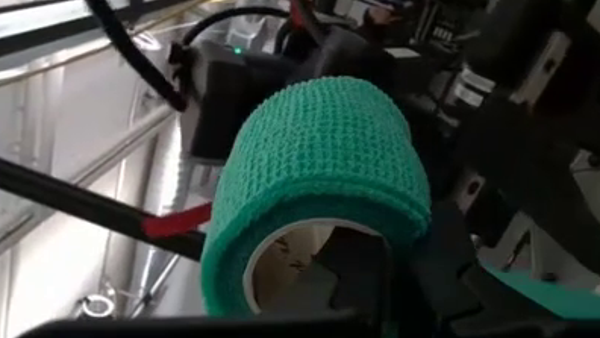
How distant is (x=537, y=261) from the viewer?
230.8 cm

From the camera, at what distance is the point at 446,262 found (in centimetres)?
7.3

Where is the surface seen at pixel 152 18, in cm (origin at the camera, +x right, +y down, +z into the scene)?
(-71.2, -72.9, 238.8)

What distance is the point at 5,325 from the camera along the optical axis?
3653 mm

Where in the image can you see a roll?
(311, 188)

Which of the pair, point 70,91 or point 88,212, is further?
point 70,91

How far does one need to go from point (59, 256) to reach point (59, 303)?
19.29 inches

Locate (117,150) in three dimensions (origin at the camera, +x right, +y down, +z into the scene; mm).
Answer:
(-1428, -149, 3972)

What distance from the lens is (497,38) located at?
0.641 feet

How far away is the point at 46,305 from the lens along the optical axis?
4.064 meters

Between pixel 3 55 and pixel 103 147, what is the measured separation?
8.178ft

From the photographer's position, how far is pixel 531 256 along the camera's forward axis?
244.4 centimetres

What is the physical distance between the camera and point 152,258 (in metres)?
4.830

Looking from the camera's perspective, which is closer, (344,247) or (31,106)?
(344,247)

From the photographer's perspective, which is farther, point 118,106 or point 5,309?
point 118,106

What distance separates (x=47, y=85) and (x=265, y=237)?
307.3cm

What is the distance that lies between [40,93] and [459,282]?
3.127 m

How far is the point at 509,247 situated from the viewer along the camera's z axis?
2.734 meters
